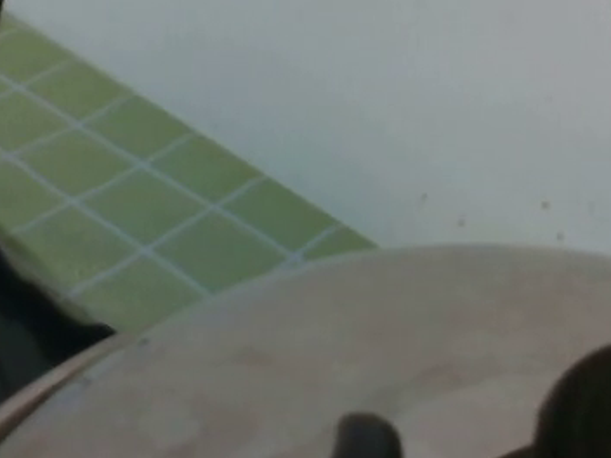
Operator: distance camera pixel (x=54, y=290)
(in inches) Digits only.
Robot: 15.8
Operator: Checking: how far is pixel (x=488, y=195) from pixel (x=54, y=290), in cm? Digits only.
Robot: 17.9
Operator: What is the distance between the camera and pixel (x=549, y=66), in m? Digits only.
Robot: 0.385
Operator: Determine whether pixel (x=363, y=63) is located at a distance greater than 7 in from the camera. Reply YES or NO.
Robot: YES
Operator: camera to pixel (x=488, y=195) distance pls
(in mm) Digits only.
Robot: 436
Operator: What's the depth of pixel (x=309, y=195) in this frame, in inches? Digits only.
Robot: 19.5
